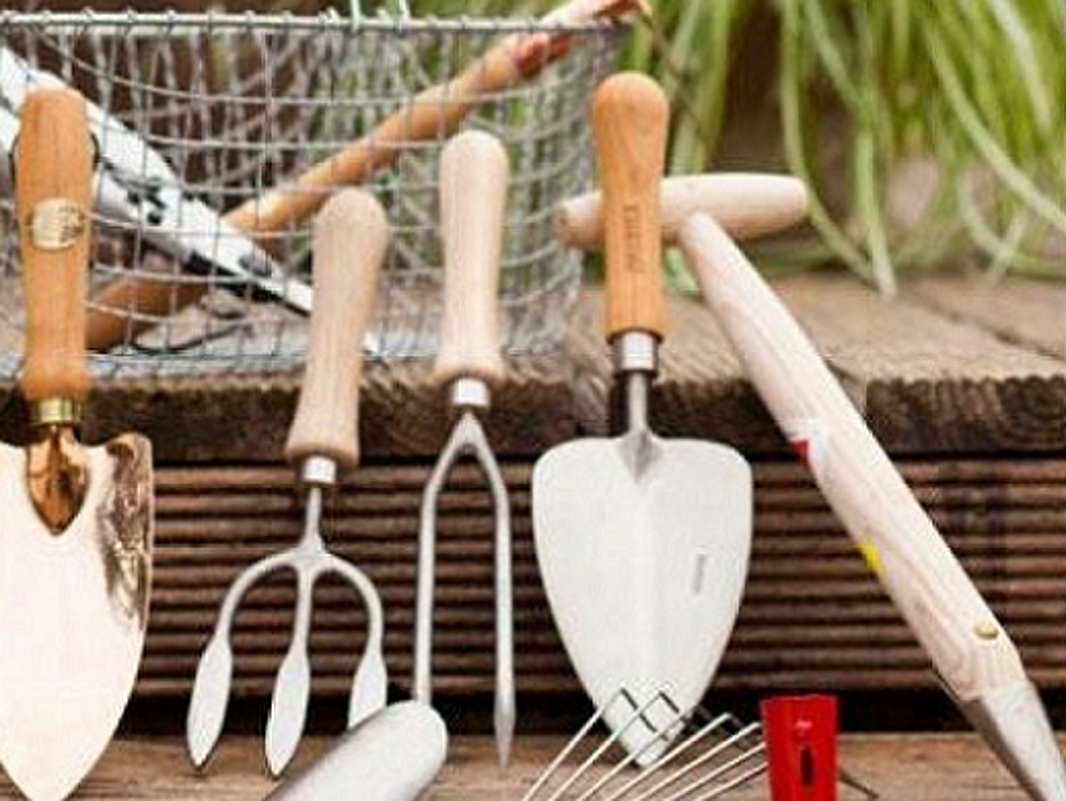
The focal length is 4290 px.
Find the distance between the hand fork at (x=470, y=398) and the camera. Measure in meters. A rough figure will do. 1.8
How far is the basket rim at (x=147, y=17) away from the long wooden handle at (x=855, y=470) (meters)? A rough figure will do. 0.4
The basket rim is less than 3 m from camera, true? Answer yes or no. yes
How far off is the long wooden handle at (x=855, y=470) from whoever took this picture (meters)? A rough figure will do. 1.7
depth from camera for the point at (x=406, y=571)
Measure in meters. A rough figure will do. 1.8
